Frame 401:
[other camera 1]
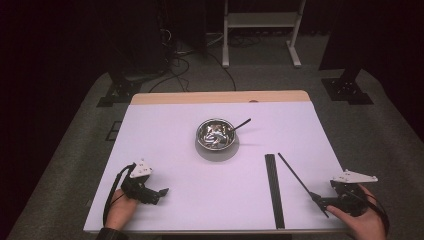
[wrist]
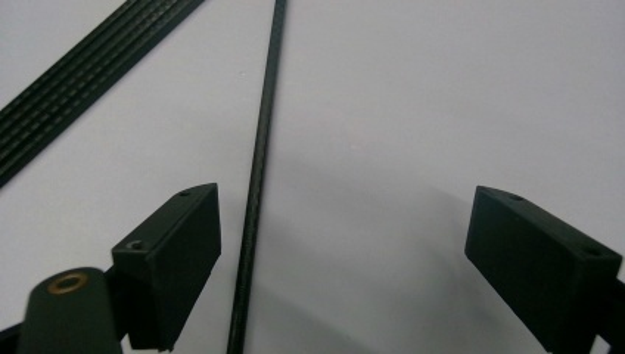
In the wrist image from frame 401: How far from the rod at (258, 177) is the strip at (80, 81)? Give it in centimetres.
about 9.4 cm
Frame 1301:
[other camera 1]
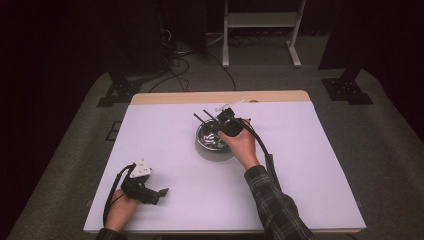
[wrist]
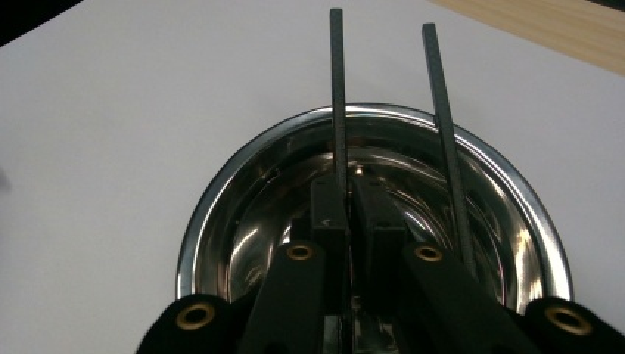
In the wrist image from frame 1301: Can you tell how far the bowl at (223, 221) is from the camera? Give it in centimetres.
about 13.6 cm
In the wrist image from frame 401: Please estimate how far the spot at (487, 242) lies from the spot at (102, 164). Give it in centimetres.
about 14.2 cm
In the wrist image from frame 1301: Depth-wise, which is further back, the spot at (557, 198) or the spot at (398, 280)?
the spot at (557, 198)
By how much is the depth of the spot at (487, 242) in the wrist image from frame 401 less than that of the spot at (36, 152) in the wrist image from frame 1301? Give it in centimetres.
14.2 cm
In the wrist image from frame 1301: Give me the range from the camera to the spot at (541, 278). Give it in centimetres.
about 10.7 cm
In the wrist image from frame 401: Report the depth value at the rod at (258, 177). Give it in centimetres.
about 12.9 cm
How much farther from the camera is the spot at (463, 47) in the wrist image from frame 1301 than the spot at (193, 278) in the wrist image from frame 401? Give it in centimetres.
14.9 cm
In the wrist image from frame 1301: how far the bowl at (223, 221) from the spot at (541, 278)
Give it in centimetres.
about 12.0 cm
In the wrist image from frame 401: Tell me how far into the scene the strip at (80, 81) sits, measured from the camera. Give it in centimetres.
about 14.2 cm
